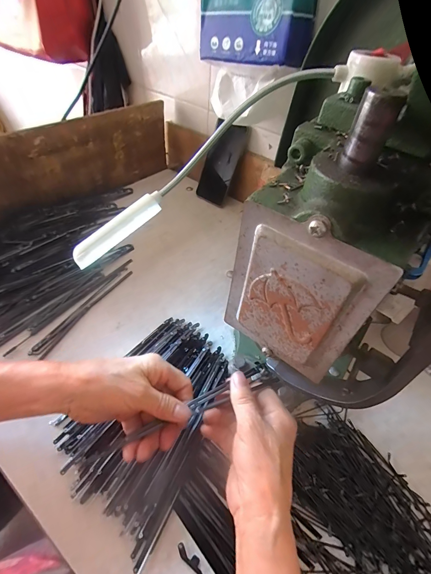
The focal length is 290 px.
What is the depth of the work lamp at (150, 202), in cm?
23.2
